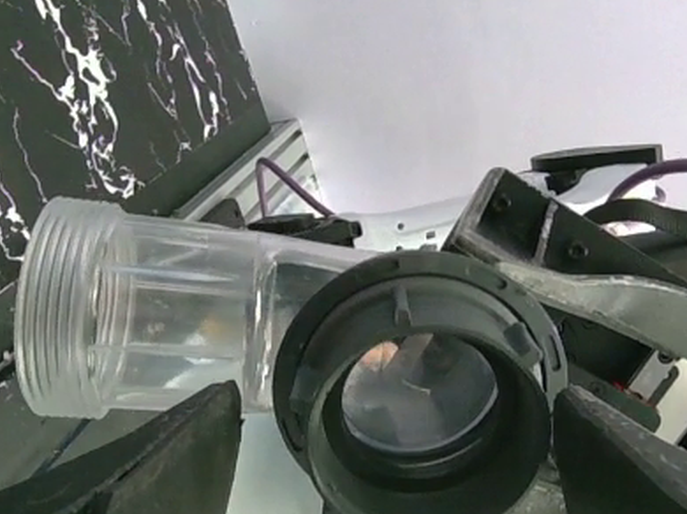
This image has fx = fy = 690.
need distance the surface at column 103, row 141 to the surface at column 83, row 182
Answer in a sentence.
As the crow flies, the surface at column 103, row 141 to the surface at column 83, row 182 is 4 cm.
Determine whether the surface at column 295, row 500 is positioned farther from the camera than the surface at column 305, row 90.
No.
So how far away from us is the surface at column 83, row 182 in this picture? Answer in a sentence.
The estimated depth of the surface at column 83, row 182 from the camera is 50 cm.
At what distance from the camera does the surface at column 263, row 502 appear? Answer in a sentence.
The picture puts the surface at column 263, row 502 at a depth of 65 cm.
which is nearer, the surface at column 347, row 224 or the surface at column 620, row 136
Answer in a sentence.
Comparing the surface at column 347, row 224 and the surface at column 620, row 136, the smaller distance from the camera belongs to the surface at column 347, row 224.
